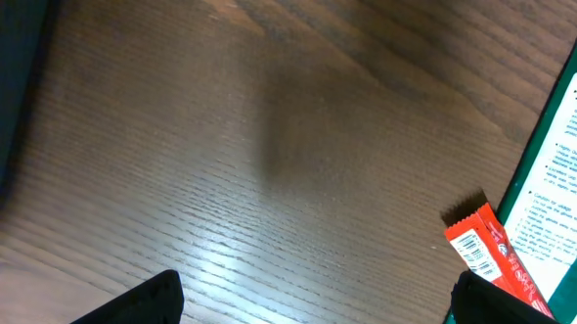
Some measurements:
Query: Please find the distance between the green packet at 561,211 and the gripper's fingertips. Use a full sentence.
Result: From the fingertips, the distance to the green packet at 561,211 comes to 18.3 cm.
